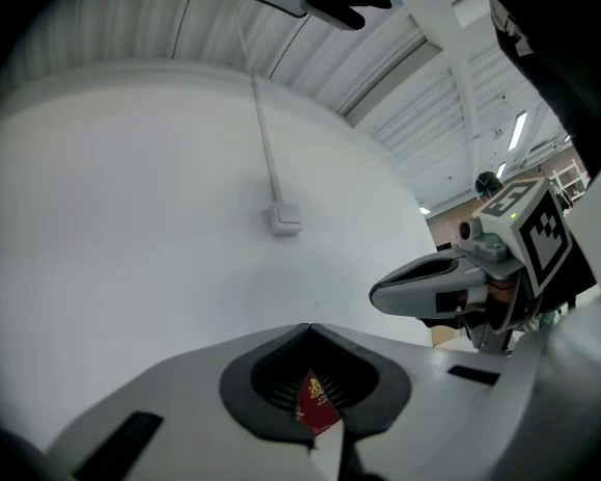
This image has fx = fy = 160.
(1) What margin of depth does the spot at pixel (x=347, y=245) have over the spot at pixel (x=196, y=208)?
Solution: 24.6 cm
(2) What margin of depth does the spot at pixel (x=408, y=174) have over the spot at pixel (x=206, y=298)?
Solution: 201.4 cm
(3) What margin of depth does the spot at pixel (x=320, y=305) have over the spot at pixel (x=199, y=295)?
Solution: 14.4 cm
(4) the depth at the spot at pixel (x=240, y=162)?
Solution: 45.9 cm
